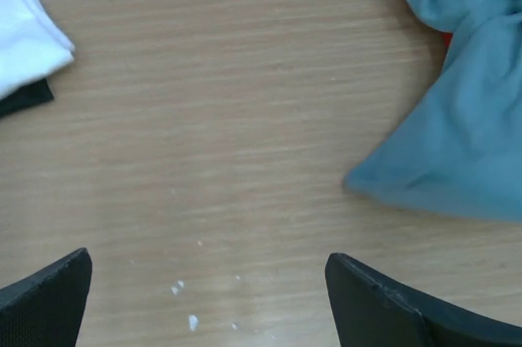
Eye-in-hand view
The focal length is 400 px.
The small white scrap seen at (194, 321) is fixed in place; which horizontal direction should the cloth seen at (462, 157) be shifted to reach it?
left
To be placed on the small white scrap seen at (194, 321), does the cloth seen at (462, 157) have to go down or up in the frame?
down
